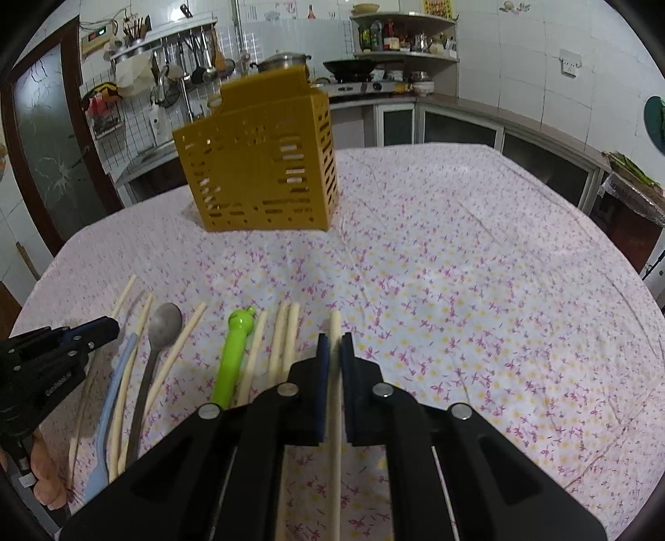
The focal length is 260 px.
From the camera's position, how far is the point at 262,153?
20.6 centimetres

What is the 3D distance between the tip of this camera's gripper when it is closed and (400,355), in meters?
0.046

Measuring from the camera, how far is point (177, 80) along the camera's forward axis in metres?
0.790

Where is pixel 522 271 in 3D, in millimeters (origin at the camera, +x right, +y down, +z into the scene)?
(166, -2, 181)

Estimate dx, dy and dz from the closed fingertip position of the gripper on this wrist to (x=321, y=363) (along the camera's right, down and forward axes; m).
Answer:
(-0.006, 0.000, -0.031)

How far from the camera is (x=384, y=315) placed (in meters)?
0.170

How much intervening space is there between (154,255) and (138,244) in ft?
0.210

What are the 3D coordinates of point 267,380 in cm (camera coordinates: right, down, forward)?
(-4.0, 6.6, 14.4)

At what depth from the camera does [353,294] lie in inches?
7.36

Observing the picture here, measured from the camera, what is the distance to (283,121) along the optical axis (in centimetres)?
18.4

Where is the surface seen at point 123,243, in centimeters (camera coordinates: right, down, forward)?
(-32.3, -4.6, 29.4)

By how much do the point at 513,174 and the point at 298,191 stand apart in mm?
351

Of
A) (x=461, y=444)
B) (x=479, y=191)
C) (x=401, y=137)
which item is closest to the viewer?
(x=461, y=444)

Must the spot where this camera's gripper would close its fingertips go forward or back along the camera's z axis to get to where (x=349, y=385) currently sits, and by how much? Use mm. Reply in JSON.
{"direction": "back", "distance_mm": 43}

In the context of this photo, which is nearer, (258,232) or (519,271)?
(519,271)

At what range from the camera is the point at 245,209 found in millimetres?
250

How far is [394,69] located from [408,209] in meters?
1.886

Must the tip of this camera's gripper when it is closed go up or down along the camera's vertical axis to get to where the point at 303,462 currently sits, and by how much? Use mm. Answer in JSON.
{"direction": "down", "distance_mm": 62}

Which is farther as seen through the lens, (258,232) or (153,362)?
(258,232)

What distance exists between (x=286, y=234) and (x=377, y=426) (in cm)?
21.4

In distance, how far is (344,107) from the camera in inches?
41.64

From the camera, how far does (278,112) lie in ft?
0.584

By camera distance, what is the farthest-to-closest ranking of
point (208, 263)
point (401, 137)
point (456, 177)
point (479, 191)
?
point (401, 137) > point (456, 177) > point (479, 191) > point (208, 263)

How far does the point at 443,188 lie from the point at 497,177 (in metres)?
0.123

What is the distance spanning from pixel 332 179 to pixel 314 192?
0.166 feet

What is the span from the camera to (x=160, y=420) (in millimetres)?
122

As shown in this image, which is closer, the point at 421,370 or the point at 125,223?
the point at 421,370
